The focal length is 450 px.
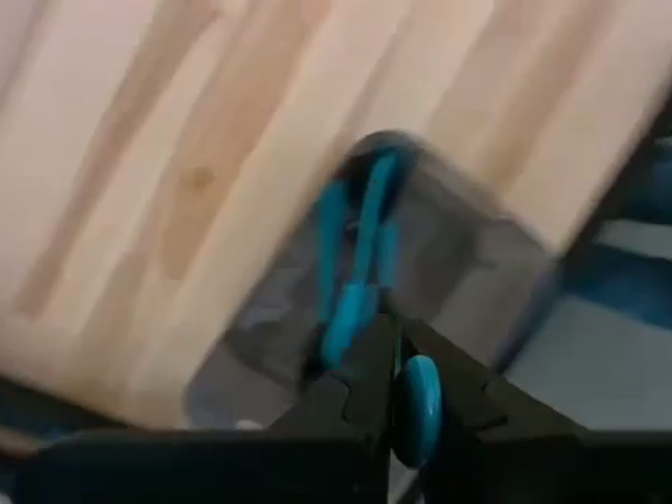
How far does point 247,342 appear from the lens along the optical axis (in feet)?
1.069

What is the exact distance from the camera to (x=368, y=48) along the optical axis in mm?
287

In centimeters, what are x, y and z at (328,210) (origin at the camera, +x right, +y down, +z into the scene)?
(-0.5, -2.7, 29.5)

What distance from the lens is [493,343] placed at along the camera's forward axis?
345 mm

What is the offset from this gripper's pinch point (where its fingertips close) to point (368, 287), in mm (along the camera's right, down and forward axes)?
(7, 4, 191)

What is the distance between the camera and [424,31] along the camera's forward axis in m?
0.288

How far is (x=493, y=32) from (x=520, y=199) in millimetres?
113

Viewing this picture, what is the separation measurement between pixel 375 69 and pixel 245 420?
266mm

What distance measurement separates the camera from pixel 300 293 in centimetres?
32.1

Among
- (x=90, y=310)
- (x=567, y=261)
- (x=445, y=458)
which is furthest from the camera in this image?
(x=567, y=261)

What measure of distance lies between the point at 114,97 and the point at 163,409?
21.5 cm

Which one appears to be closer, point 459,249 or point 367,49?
point 367,49

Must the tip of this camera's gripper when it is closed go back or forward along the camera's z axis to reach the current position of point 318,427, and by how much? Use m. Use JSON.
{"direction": "back", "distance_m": 0.051}

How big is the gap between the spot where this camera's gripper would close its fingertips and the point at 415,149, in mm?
141

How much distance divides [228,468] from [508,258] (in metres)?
0.324

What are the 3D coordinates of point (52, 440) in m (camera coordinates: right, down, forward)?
(-0.189, 0.126, 0.306)

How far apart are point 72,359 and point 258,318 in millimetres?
130

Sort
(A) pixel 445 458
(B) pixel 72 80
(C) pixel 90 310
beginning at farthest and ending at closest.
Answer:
1. (C) pixel 90 310
2. (B) pixel 72 80
3. (A) pixel 445 458

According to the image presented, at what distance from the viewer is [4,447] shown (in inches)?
12.37

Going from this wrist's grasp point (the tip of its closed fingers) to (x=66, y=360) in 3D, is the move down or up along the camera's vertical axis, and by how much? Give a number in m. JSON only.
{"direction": "down", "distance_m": 0.055}

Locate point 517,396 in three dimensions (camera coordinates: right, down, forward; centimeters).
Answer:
(2.7, 2.1, 6.5)

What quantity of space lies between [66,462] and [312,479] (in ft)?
0.063

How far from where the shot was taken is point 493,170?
0.313 meters

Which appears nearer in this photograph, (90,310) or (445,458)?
(445,458)

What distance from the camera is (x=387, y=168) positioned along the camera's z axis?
23.1cm

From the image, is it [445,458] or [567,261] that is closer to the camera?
[445,458]

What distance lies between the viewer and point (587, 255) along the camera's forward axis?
1.099ft
